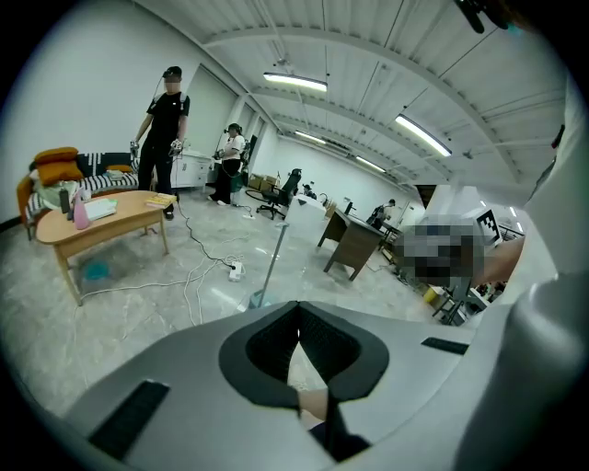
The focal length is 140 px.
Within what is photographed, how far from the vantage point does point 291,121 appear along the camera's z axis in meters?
3.955

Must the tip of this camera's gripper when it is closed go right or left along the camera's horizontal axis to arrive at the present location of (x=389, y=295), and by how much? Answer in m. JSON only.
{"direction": "right", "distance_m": 1.404}

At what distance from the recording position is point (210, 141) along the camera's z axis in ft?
8.526

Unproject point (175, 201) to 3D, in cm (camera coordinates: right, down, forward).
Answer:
(-96.0, -27.3, 89.9)

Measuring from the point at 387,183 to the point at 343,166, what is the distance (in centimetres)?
192.4

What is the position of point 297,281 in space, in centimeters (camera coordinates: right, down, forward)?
(2.7, 47.5, 135.8)

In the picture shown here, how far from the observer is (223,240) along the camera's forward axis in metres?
1.471

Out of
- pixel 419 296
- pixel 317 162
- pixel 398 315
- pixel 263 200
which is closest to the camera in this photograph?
pixel 398 315

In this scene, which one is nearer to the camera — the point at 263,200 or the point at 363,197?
the point at 263,200

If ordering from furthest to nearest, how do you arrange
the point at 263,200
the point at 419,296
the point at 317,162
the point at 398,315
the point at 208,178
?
the point at 317,162, the point at 263,200, the point at 208,178, the point at 419,296, the point at 398,315

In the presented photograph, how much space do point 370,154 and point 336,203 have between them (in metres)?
2.201

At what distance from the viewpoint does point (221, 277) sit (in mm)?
1029

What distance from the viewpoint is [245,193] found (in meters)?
3.761

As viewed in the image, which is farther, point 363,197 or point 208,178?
point 363,197

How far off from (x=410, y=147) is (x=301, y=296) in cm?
382.6

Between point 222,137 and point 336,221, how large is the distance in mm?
3452

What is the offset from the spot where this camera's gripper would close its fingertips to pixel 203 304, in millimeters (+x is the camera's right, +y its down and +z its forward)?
(-606, 408, 652)

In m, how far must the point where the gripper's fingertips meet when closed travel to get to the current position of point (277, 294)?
1.114

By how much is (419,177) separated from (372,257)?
3.609m

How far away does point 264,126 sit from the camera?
4.195 m

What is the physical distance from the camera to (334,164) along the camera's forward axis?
4932mm

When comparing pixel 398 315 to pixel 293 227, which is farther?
pixel 293 227

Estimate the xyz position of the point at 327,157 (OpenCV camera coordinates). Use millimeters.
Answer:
(1244, -2992, 4911)

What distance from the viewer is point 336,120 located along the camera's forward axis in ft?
10.218

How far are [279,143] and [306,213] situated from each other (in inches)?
163.26

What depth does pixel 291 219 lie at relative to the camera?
2.812 metres

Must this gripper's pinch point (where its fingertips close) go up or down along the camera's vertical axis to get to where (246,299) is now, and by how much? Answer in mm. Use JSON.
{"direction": "down", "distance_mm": 428}
